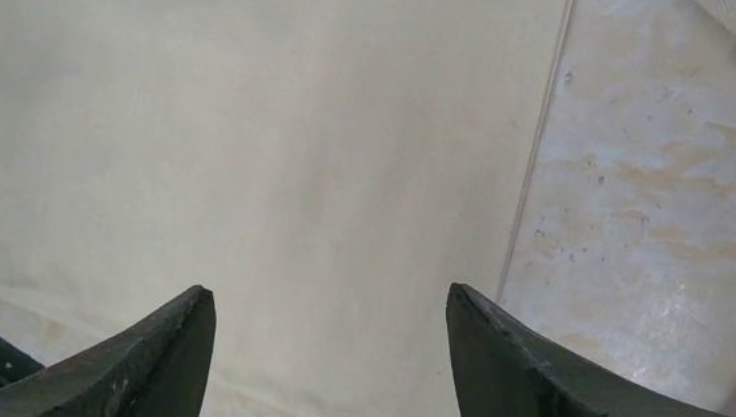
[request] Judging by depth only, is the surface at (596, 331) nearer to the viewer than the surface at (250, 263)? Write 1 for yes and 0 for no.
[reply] 1
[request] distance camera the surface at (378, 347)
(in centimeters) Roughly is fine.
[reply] 33 cm
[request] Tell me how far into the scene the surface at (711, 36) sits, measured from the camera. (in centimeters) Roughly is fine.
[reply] 29 cm
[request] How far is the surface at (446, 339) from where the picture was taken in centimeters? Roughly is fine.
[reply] 32 cm
